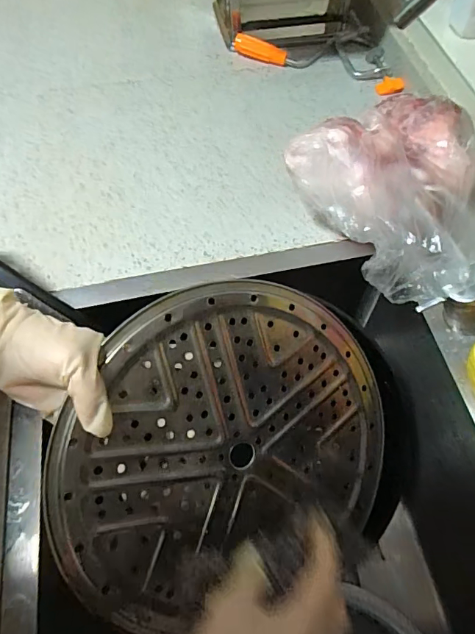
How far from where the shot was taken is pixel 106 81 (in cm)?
59.6

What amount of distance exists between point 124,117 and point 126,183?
12.0 centimetres

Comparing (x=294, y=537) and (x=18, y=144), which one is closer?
(x=294, y=537)

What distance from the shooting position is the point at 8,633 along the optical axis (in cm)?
32.0

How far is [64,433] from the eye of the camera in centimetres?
32.5

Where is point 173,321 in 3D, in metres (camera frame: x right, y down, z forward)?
(-0.047, 0.002, 0.344)

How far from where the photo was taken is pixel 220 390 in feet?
1.19

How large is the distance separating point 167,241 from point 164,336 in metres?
0.15

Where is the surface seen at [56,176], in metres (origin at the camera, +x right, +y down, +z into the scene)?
(-0.205, -0.163, 0.512)

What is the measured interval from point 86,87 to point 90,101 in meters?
0.04

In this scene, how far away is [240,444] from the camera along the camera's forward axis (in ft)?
1.21

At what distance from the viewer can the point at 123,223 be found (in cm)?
47.7

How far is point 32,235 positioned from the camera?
1.539 ft

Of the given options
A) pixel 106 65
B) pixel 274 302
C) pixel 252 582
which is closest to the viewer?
pixel 252 582

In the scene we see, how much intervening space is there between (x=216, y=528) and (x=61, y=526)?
0.370 feet

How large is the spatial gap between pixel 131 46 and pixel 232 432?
60.2 centimetres

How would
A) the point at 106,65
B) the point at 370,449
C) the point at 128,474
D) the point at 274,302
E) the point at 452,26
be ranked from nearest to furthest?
the point at 128,474, the point at 274,302, the point at 370,449, the point at 452,26, the point at 106,65

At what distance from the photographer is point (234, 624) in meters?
0.27

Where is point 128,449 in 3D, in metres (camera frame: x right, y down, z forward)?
(-0.078, 0.094, 0.338)

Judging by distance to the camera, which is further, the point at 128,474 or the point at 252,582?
the point at 128,474

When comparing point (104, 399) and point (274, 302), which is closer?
point (104, 399)

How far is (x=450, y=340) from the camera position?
40.4cm

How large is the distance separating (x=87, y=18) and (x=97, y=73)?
20.8cm
